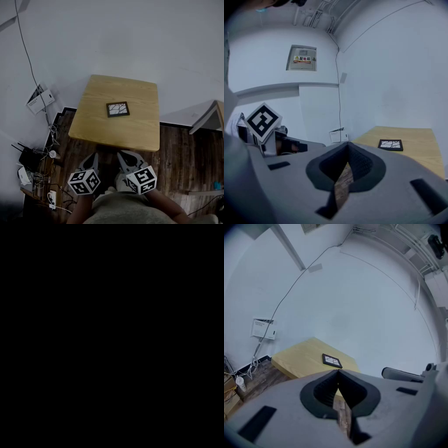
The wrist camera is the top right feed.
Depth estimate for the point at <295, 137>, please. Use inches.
I'd say 36.4 inches.
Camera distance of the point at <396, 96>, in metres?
About 0.471 metres.
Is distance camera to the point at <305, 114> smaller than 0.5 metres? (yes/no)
no
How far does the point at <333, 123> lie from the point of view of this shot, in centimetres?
The depth is 109.9 centimetres.
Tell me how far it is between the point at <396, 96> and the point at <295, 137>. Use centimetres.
About 139.2 centimetres apart.
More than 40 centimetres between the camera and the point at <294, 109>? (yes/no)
yes
